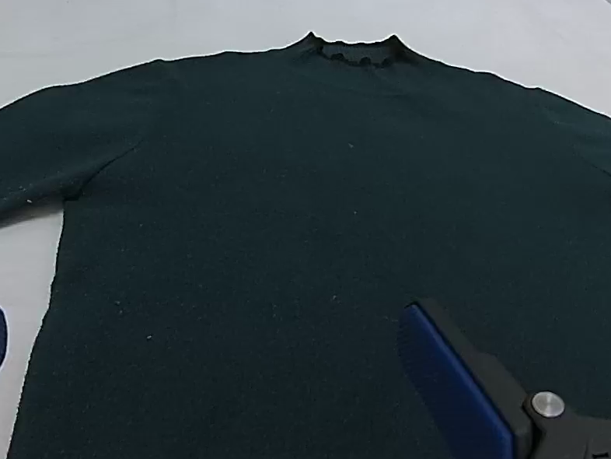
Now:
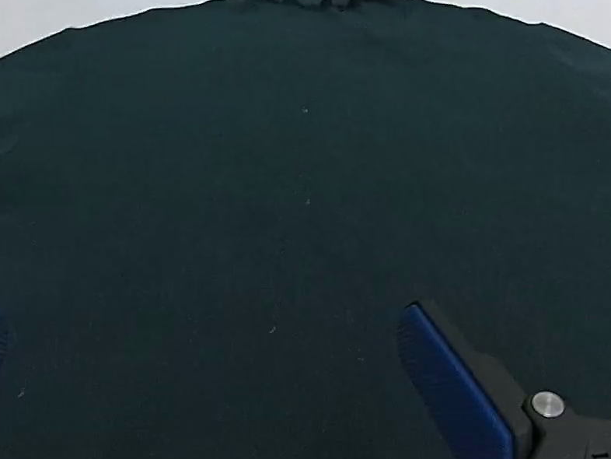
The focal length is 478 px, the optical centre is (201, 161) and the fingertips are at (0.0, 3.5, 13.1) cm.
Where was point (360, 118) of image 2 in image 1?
[393, 155]
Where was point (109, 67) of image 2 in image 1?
[198, 98]
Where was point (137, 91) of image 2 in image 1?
[225, 120]
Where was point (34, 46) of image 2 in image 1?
[128, 71]
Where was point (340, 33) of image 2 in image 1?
[376, 86]
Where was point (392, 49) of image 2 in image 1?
[418, 103]
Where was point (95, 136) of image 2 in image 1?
[194, 152]
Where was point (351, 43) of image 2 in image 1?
[385, 96]
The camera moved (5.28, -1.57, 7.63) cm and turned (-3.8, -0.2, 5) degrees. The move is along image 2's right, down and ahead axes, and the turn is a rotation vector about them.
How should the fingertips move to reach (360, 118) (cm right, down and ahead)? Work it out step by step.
In image 1: (393, 155)
Lens distortion: too large to triangulate
Depth by eye ≈ 24.6 cm
Right of the camera ≈ 8.5 cm
Down from the camera ≈ -2.3 cm
From the fingertips = (right, down, depth) - fingertips = (8.5, -2.3, 24.6) - (0.0, 3.5, 13.1) = (8.5, -5.8, 11.5) cm
If I closed now, would that point be between the fingertips? no
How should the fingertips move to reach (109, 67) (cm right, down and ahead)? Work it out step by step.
In image 1: (198, 98)
Lens distortion: small
Corrected for the turn = (198, 98) rotated by (3.8, 0.2, -5) degrees = (193, 66)
Shift in x = 193 - 109 = 84 px
Pixels from centre = 193 - 201 = -8 px
Depth = (focal length * move right - pixels from centre * move ahead) / shift = (478 * 5.28 - (-8) * 7.63) / 84 = (2523.84 - (-61.04)) / 84 = 2584.88 / 84 = 30.8 cm
Right of the camera ≈ -6.1 cm
Down from the camera ≈ -6.2 cm
From the fingertips = (right, down, depth) - fingertips = (-6.1, -6.2, 30.8) - (0.0, 3.5, 13.1) = (-6.1, -9.7, 17.7) cm
If I closed now, would that point be between the fingertips? no
